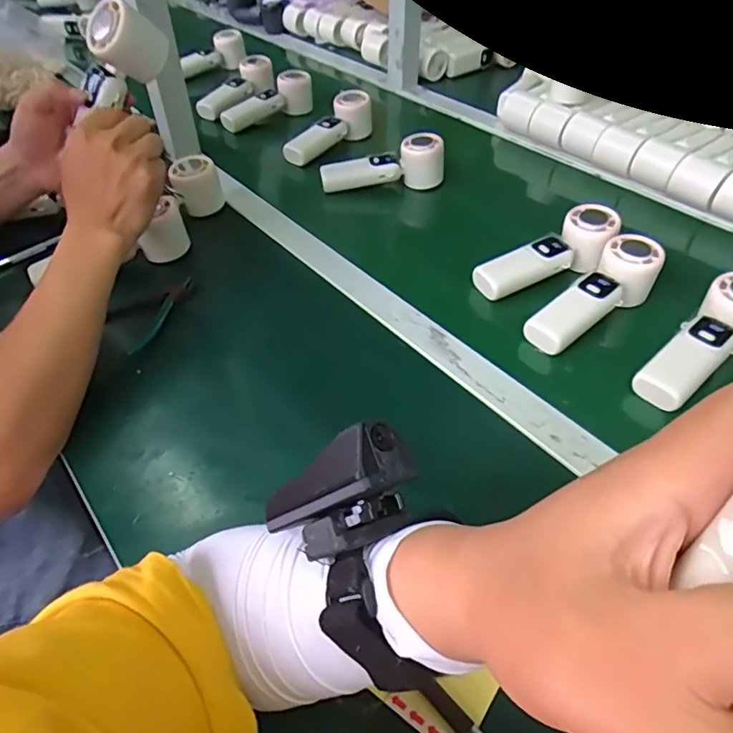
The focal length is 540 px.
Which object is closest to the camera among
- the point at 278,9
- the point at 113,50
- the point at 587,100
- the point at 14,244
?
the point at 113,50

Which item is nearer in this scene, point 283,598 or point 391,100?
point 283,598

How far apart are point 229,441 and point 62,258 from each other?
20.2 centimetres

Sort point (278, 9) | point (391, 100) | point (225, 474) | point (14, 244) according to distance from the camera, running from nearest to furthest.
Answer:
point (225, 474)
point (14, 244)
point (391, 100)
point (278, 9)

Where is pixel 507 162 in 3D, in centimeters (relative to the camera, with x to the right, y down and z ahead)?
(22.4, -32.4, 85.1)

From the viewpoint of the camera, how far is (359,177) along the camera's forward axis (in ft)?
2.324

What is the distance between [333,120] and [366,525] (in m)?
0.714

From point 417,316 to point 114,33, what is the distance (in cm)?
38.1

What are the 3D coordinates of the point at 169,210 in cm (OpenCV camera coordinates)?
(-21.1, -16.7, 57.3)

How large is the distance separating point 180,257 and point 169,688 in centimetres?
48.4

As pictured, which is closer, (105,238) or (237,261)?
(105,238)

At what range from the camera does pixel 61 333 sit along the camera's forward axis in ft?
1.342

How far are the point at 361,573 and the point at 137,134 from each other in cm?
44.7

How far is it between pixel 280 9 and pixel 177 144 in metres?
0.639

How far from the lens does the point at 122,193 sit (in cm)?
46.5

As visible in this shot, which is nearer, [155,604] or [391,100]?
[155,604]

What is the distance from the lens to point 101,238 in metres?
0.452

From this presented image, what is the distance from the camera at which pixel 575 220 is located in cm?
57.6

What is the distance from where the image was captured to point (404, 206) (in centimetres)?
75.5

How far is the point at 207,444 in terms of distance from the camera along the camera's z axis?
1.466ft

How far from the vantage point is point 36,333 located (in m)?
0.410

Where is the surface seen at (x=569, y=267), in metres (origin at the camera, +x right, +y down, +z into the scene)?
(0.217, -0.106, 0.574)

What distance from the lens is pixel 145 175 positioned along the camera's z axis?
460 millimetres
